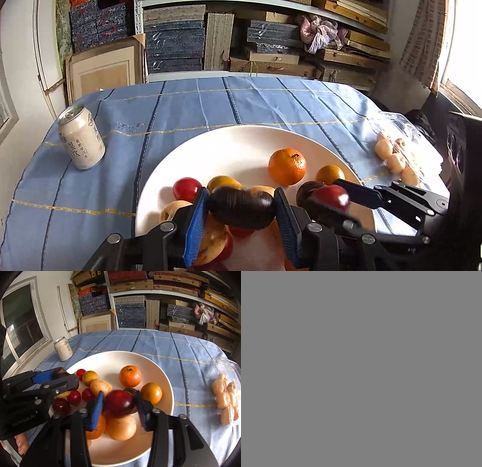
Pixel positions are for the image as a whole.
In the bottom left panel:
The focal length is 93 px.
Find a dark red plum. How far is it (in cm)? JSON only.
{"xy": [119, 403], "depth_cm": 9.9}
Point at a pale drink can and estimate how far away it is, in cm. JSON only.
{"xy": [63, 349], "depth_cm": 30.5}
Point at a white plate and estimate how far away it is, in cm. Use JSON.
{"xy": [114, 360], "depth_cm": 24.4}
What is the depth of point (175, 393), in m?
0.166
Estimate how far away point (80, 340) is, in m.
0.459
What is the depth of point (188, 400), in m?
0.147
